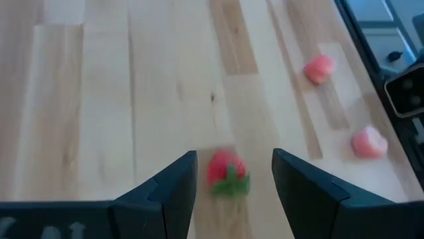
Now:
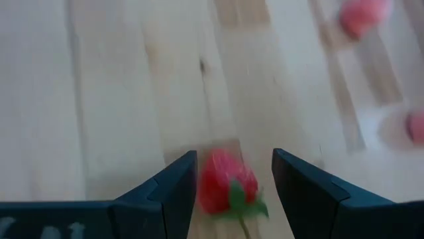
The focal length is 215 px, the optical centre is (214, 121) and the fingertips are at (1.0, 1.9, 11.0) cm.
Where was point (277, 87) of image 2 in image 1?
[262, 114]
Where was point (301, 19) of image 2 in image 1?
[279, 71]
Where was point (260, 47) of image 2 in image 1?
[251, 87]
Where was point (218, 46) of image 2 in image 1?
[223, 85]
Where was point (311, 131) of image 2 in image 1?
[284, 143]
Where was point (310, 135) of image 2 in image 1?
[284, 145]
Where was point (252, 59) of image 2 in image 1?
[245, 94]
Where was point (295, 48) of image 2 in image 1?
[274, 89]
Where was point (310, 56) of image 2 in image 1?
[284, 95]
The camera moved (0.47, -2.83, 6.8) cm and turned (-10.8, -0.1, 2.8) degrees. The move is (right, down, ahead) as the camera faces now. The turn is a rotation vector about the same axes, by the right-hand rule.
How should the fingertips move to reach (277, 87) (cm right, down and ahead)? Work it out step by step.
Match in image 1: (262, 114)
Lens distortion: small
Without the rotation = (262, 114) rotated by (10.8, 0.1, -2.8) degrees = (262, 70)
Parallax in y = 70 - 87 = -17 px
Pixels from centre = 70 - 121 = -51 px
Depth = (focal length * move down - pixels from centre * move ahead) / parallax = (215 * (-2.83) - (-51) * 6.8) / (-17) = (-608.45 - (-346.8)) / (-17) = -261.65 / (-17) = 15.4 cm
Right of the camera = (x - centre x) * depth / focal length = (277 - 214) * 15.4 / 215 = 4.5 cm
Down from the camera = (y - centre y) * depth / focal length = (87 - 121) * 15.4 / 215 = -2.4 cm
From the fingertips = (right, down, depth) - fingertips = (4.5, -2.4, 15.4) - (1.0, 1.9, 11.0) = (3.5, -4.3, 4.4) cm
Is that point where the fingertips would close? no
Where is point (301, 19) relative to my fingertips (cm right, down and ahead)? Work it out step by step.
Match in image 1: (279, 71)
Lens distortion: small
Without the rotation = (279, 71) rotated by (10.8, 0.1, -2.8) degrees = (280, 22)
Parallax in x = 280 - 301 = -21 px
Pixels from centre = 280 - 214 = 66 px
Depth = (focal length * move right - pixels from centre * move ahead) / parallax = (215 * 0.47 - 66 * 6.8) / (-21) = (101.05 - 448.8) / (-21) = -347.75 / (-21) = 16.6 cm
Right of the camera = (x - centre x) * depth / focal length = (301 - 214) * 16.6 / 215 = 6.7 cm
Down from the camera = (y - centre y) * depth / focal length = (19 - 121) * 16.6 / 215 = -7.9 cm
From the fingertips = (right, down, depth) - fingertips = (6.7, -7.9, 16.6) - (1.0, 1.9, 11.0) = (5.7, -9.8, 5.6) cm
Is that point where the fingertips would close? no
